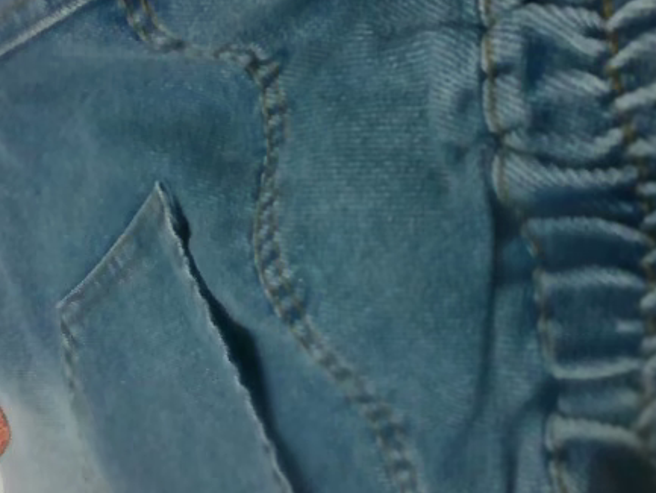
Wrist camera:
I'd like the distance from the camera to the spot at pixel x=437, y=193.
15.3 cm.
Looking at this photo, is the spot at pixel x=377, y=458 or the spot at pixel x=132, y=475 farther from where the picture was taken?
The spot at pixel x=132, y=475.
Which is at a greater distance from the camera, the spot at pixel x=309, y=137 or the spot at pixel x=438, y=260?
The spot at pixel x=309, y=137.
